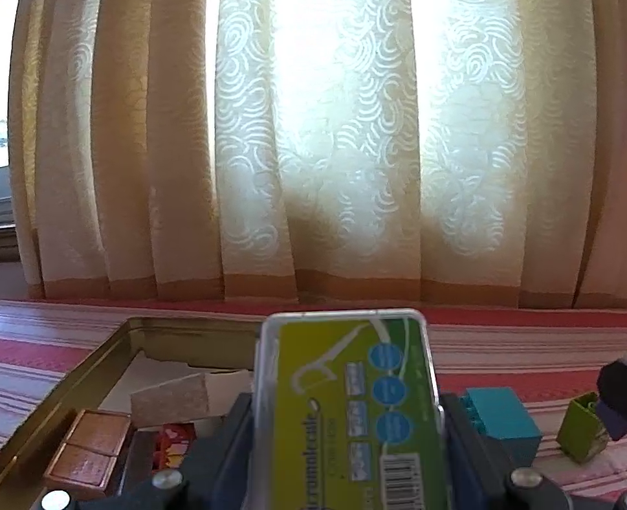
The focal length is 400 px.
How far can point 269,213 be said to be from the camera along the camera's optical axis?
0.465 metres

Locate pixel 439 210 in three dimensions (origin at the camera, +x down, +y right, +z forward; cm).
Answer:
(-6.1, 16.2, 49.2)

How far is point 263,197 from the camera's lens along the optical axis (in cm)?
45.8

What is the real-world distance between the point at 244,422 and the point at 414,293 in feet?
1.454

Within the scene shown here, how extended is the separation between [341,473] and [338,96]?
17.42 inches

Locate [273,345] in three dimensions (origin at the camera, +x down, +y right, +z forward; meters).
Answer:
(0.026, -0.012, 0.113)

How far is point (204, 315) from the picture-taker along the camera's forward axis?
464 mm

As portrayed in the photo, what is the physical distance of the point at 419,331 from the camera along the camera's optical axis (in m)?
0.114

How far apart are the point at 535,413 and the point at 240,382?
0.241 metres

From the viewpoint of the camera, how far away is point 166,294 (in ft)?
1.639

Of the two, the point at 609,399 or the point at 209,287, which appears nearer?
the point at 609,399

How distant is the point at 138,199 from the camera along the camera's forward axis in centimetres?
46.5

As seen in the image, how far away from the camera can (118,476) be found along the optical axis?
0.184 metres

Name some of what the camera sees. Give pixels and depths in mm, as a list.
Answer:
- gold metal tray [35,442]: 172 mm
- green label [355,442]: 90 mm
- beige cube [171,393]: 212 mm
- curtain [358,118]: 445 mm
- green block [583,429]: 207 mm
- brown two-part box [90,448]: 192 mm

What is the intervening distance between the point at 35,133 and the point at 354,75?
446mm

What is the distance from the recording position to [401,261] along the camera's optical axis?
1.615 feet

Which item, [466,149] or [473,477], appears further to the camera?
[466,149]

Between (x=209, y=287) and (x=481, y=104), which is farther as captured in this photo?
(x=209, y=287)
